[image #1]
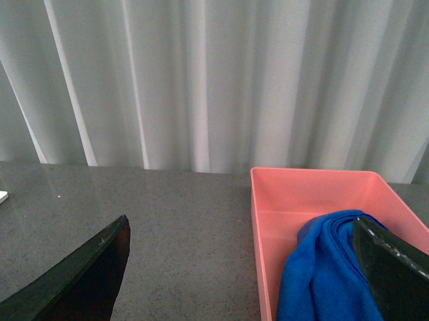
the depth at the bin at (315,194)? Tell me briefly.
Somewhere near 53.9 cm.
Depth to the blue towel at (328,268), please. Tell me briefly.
The depth is 37.9 cm.
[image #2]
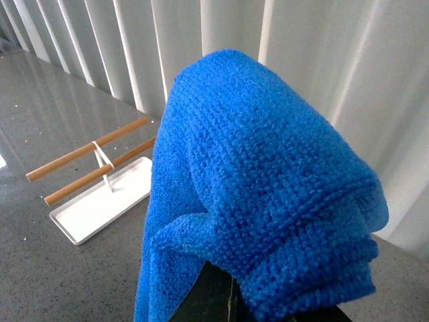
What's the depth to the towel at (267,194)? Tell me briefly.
It's about 6.6 cm away.
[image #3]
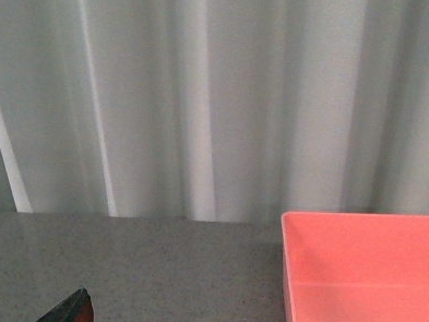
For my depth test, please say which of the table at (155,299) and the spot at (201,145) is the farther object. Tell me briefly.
The spot at (201,145) is further.
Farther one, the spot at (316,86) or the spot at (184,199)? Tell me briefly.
That's the spot at (184,199).
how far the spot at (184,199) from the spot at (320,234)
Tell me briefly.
Approximately 27.1 cm.
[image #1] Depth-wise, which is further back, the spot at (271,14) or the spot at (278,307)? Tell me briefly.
The spot at (271,14) sits farther back.
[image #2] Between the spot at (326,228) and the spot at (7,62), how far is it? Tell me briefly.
Around 160.9 cm, point to point.
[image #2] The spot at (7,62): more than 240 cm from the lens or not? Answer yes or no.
No.
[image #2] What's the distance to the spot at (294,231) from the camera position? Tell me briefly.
Maybe 6.3 cm.
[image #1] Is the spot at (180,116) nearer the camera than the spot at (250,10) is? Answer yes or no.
No.
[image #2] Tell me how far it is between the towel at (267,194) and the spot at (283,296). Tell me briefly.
I get 2.3 cm.
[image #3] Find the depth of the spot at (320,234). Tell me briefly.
52.2 cm, roughly.
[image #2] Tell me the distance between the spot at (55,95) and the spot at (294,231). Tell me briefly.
That's roughly 112.2 cm.
